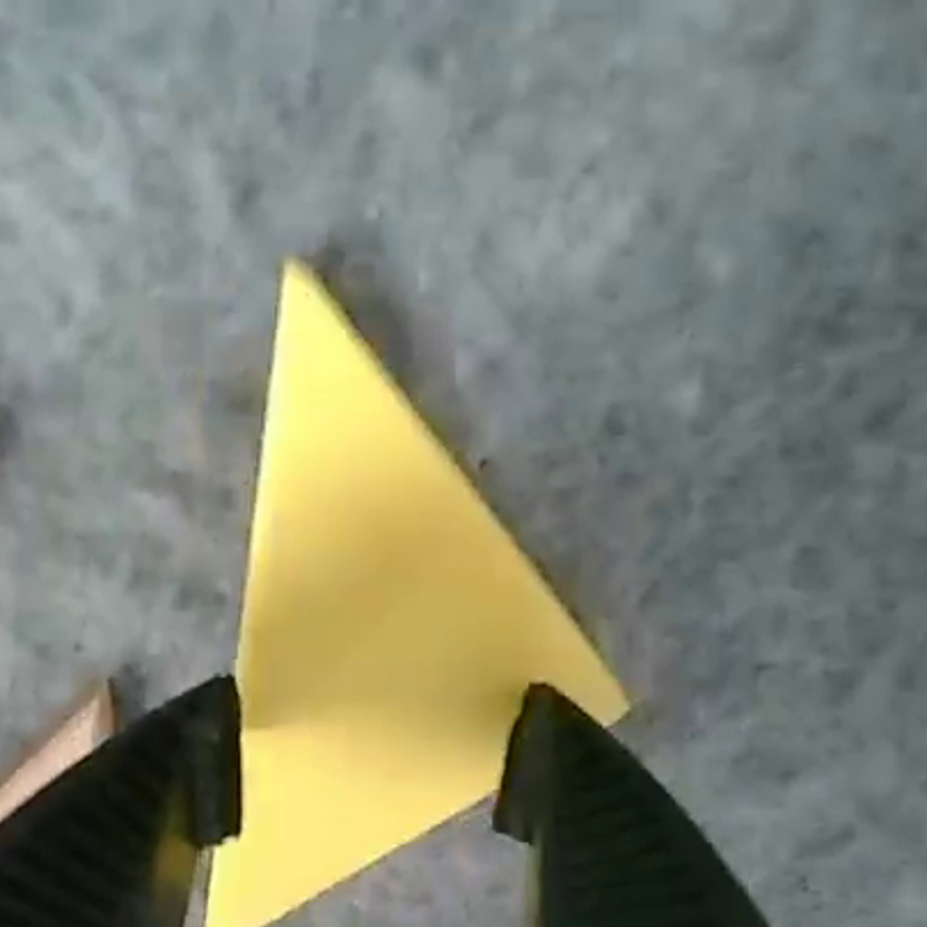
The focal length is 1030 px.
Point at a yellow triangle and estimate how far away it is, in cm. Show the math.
Location: (397, 635)
Opposite edges: (246, 608), (592, 648)
Span in pixels = √((592 - 246)² + (648 - 608)²) = 348 px
True span ≈ 4.3 cm
Depth = focal length × true span / span in pixels = 1030 × 4.3 / 348 = 12.7 cm
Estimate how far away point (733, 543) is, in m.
0.13
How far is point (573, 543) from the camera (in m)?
0.13
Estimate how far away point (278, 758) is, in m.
0.13
